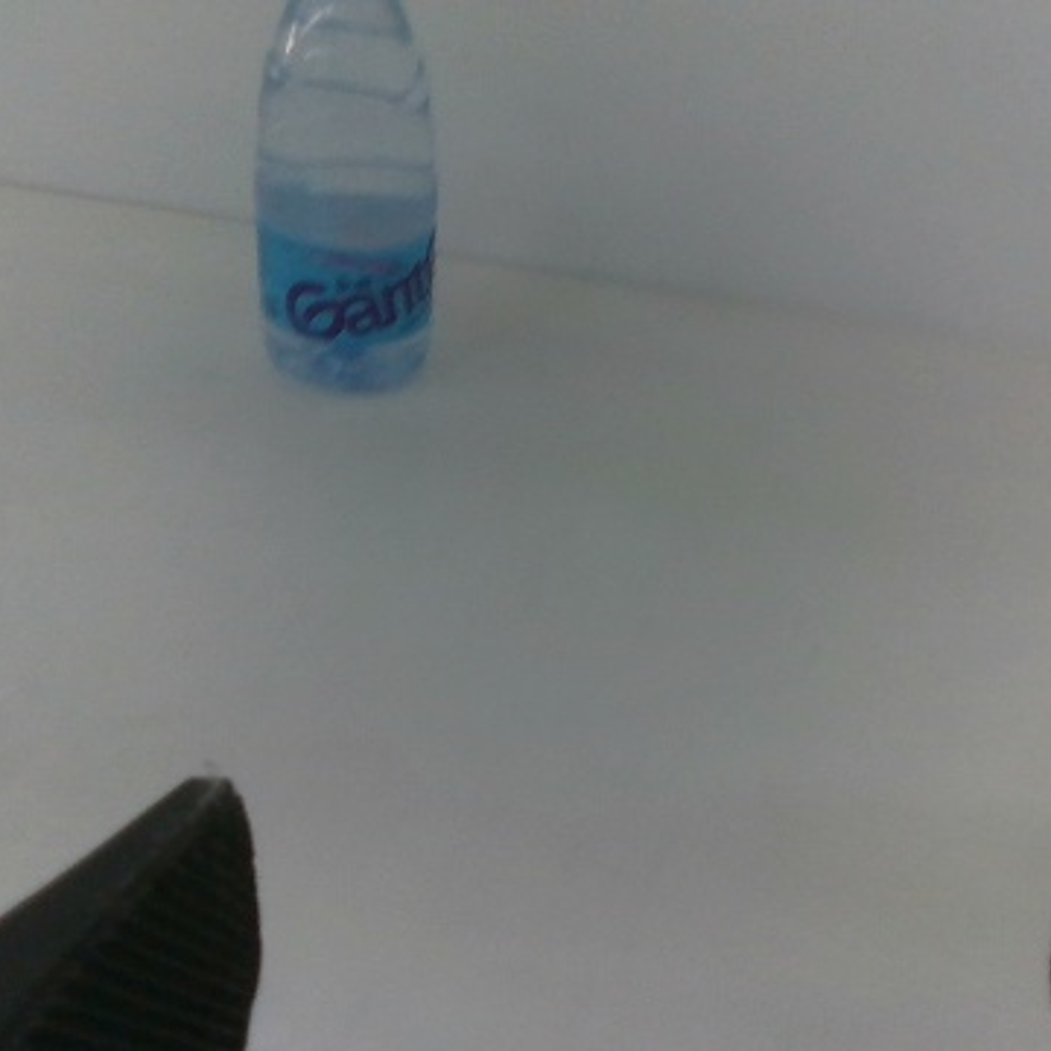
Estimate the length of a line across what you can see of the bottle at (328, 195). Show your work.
Real span ≈ 6.3 cm
Edges: (258, 195), (436, 195)
Span in the image = 436 - 258 = 178 px
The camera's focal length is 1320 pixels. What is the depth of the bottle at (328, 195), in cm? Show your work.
Depth = focal length × real span / span in the image = 1320 × 6.3 / 178 = 46.7 cm
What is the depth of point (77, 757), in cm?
35.0
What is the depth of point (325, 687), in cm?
38.5
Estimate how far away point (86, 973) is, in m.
0.08
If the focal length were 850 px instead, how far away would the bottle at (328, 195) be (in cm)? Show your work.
Depth = focal length × real span / span in the image = 850 × 6.3 / 178 = 30.1 cm
